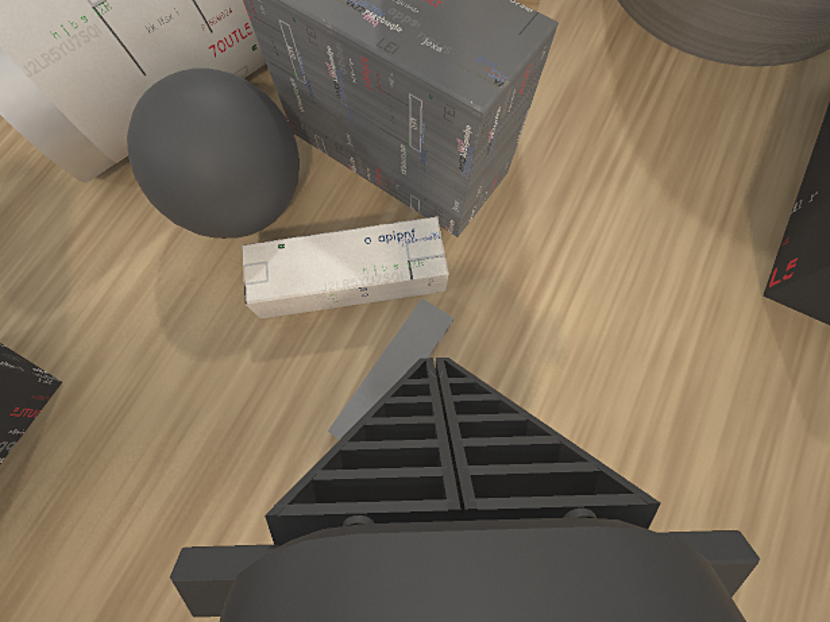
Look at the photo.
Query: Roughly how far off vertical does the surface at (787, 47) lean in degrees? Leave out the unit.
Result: 12
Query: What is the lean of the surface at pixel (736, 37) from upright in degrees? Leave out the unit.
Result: 11
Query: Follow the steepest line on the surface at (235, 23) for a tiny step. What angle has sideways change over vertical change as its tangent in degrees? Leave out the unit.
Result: 10
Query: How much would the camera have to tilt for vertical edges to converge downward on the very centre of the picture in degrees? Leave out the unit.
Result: 18
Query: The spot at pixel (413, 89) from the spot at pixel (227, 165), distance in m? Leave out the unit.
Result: 0.06
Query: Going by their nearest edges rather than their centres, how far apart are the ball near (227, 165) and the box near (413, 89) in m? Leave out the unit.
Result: 0.01
